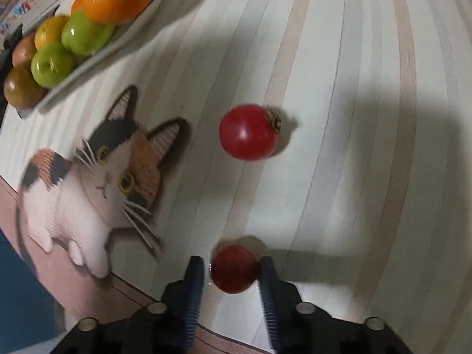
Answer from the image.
Question: Suppose a camera move to centre the fruit plate at <124, 34> is too large. Which side of centre will the fruit plate at <124, 34> end up on, left or right?
Answer: right

Question: To fix the centring error on the fruit plate at <124, 34>, should the camera be rotated right or left?
Answer: left

